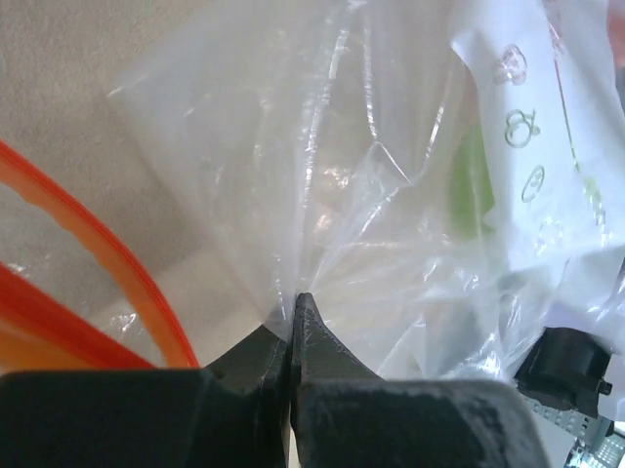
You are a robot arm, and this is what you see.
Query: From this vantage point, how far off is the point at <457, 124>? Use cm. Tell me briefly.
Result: Maybe 24.2 cm.
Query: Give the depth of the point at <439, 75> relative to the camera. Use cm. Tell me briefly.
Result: About 22.7 cm from the camera.
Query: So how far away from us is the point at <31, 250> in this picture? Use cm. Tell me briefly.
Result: 11.9 cm from the camera.
